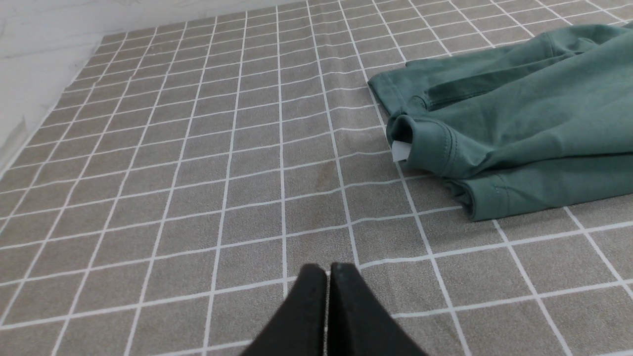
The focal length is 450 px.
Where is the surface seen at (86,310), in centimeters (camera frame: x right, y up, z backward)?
(-15.3, -8.4, -29.5)

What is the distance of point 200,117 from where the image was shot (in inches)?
18.47

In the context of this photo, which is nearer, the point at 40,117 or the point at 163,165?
the point at 163,165

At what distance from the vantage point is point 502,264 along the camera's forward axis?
0.272m

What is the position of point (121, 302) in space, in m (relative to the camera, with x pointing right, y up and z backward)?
(-0.130, -0.079, -0.296)

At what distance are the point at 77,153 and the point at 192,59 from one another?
0.686ft

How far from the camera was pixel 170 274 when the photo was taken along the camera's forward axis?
1.012ft

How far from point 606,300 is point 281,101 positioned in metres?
0.336

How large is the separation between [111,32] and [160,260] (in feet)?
1.804

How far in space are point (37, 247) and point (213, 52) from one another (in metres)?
0.346

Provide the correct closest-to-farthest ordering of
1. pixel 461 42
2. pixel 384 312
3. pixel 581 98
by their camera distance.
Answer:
1. pixel 384 312
2. pixel 581 98
3. pixel 461 42

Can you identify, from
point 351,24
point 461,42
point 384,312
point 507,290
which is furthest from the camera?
point 351,24

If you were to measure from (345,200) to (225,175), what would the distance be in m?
0.113

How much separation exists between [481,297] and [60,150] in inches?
16.74

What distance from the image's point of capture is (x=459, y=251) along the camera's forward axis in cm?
28.4

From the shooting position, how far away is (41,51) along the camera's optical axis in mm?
702

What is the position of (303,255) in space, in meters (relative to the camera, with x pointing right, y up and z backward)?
(-0.010, -0.049, -0.302)

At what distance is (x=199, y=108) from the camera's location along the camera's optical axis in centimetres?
48.7

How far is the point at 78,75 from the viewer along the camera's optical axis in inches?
23.83

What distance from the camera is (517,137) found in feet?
1.037

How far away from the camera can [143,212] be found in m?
0.364

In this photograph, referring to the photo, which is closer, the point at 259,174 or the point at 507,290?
the point at 507,290

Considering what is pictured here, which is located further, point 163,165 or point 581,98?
point 163,165
